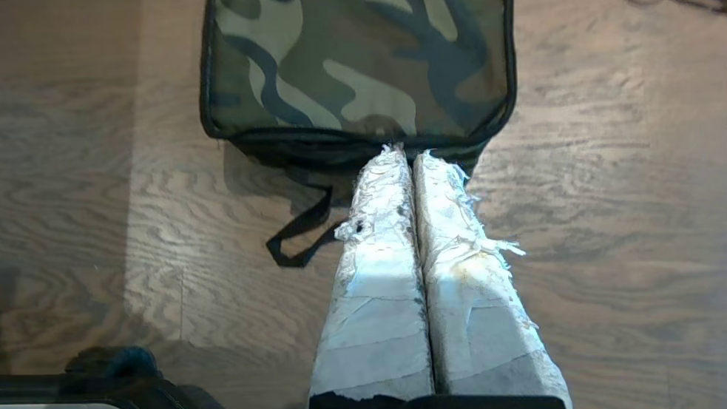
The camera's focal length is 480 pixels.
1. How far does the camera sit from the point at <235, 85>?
476 mm.
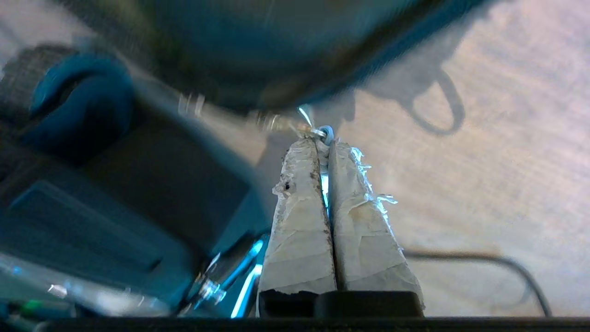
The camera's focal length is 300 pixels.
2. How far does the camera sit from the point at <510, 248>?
410 mm.
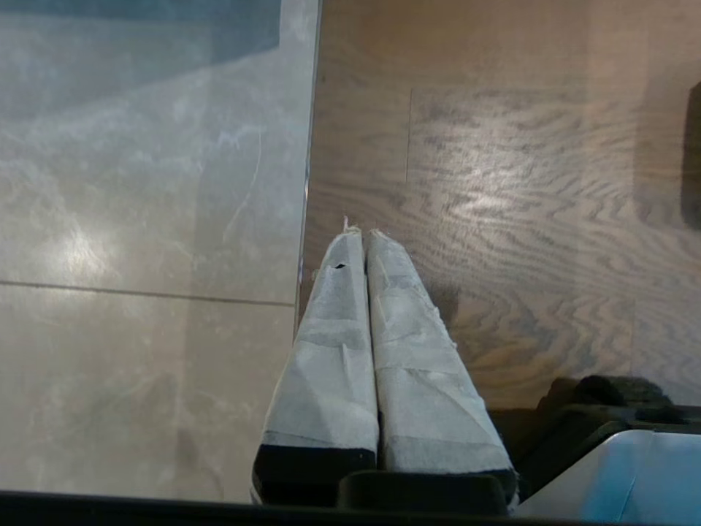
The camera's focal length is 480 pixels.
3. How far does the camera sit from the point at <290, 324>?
607 mm.
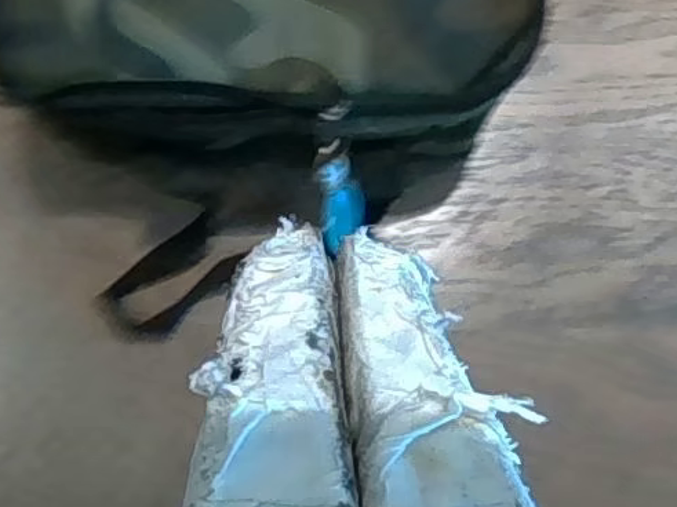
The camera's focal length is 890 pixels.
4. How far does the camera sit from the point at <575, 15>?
682 mm.
